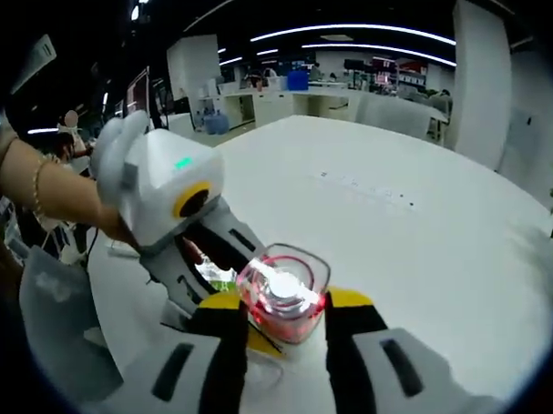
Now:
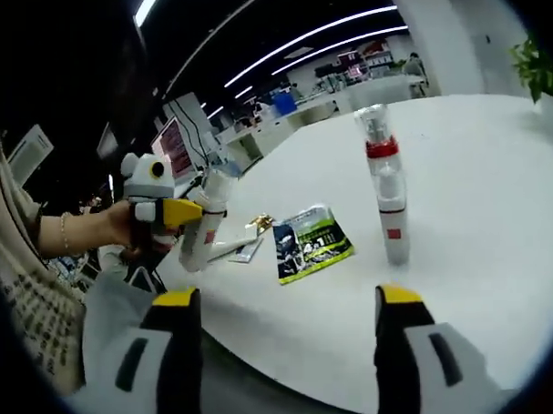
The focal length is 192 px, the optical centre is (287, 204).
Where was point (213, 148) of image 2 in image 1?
[211, 96]
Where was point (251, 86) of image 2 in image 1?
[277, 50]
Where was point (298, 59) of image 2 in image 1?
[333, 43]
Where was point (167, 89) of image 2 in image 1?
[190, 24]
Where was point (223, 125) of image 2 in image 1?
[235, 75]
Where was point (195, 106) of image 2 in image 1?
[210, 50]
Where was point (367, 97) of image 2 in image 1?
[379, 112]
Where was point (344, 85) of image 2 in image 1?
[367, 85]
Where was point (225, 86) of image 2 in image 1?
[250, 40]
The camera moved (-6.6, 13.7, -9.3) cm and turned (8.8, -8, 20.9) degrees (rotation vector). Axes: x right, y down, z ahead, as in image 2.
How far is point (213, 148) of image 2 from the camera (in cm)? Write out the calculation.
Same point in image 1: (211, 96)
Lens distortion: too large to triangulate
Estimated depth ≈ 378.4 cm
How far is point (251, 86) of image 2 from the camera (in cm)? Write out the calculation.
Same point in image 1: (277, 50)
Lens distortion: too large to triangulate
Estimated depth ≈ 496.8 cm
